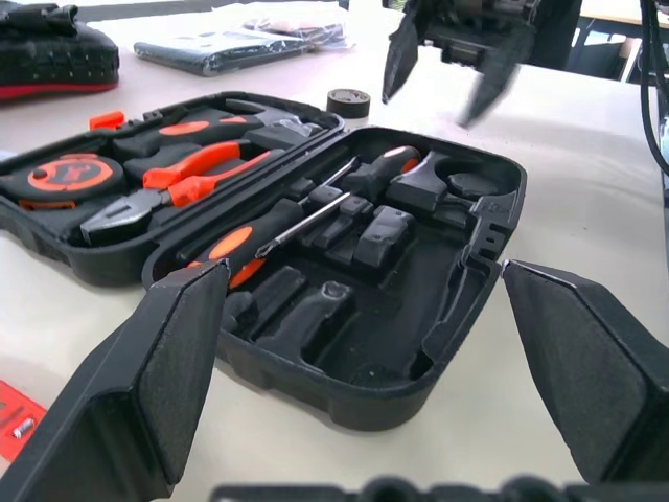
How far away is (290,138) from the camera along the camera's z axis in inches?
12.80

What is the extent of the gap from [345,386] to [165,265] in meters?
0.11

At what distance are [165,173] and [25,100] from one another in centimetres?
31.8

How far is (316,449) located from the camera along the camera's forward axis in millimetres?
151

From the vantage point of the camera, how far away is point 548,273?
0.09 m

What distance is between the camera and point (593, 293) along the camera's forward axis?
76 mm

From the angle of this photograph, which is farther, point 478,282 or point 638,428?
point 478,282

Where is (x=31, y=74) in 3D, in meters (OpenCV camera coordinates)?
(-0.310, -0.184, 0.418)

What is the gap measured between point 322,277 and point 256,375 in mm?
73

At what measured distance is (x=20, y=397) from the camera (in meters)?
0.15

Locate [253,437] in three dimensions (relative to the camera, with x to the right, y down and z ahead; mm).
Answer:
(-30, 69, 152)

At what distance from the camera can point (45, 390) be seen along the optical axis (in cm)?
15.9

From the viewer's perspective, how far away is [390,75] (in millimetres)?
276

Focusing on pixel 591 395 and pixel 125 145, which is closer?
pixel 591 395

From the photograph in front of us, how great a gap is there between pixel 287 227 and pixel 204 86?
368 mm

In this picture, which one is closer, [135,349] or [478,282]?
[135,349]

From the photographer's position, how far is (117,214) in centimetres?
21.8
